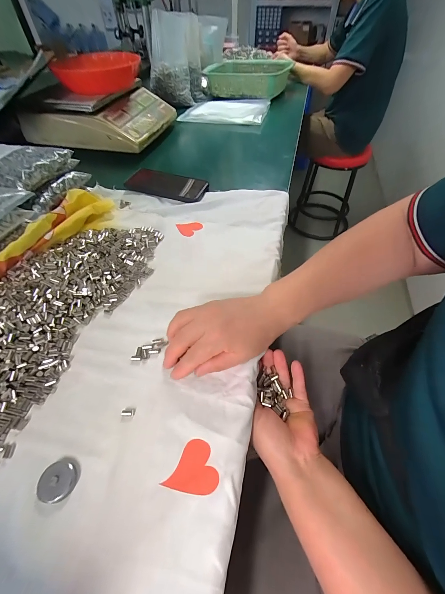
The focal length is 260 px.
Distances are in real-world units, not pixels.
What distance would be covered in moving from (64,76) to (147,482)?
0.81 metres

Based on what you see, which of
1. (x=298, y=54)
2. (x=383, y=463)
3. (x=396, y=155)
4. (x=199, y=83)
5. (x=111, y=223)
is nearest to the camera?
(x=383, y=463)

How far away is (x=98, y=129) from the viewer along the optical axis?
603 mm

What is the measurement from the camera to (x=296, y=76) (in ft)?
3.37

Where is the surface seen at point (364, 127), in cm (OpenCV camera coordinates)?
(69.1, -82.8, 125.8)

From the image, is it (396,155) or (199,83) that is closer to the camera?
(199,83)

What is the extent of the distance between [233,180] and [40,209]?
0.76m

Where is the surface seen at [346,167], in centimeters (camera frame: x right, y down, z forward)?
(62.0, -65.0, 129.3)

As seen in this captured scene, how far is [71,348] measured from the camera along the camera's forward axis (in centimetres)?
30.9

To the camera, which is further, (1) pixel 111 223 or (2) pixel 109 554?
(1) pixel 111 223

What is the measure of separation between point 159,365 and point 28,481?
14.5 centimetres

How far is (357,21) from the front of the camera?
88.6 centimetres

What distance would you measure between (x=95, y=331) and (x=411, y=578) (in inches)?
14.32

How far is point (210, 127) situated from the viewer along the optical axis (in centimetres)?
80.1

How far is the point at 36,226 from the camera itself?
39.4 cm

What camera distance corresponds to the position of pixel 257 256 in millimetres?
402

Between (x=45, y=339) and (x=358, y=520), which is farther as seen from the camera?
(x=45, y=339)

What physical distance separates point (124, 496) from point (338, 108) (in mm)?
1502

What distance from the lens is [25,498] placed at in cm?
21.8

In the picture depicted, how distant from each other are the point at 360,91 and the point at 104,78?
1.07 metres

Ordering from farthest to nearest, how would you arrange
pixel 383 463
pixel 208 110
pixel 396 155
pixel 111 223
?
pixel 396 155 > pixel 208 110 > pixel 111 223 > pixel 383 463

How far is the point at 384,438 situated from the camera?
0.27 m

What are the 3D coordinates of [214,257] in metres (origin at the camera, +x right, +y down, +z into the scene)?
(-0.013, -0.063, 0.407)
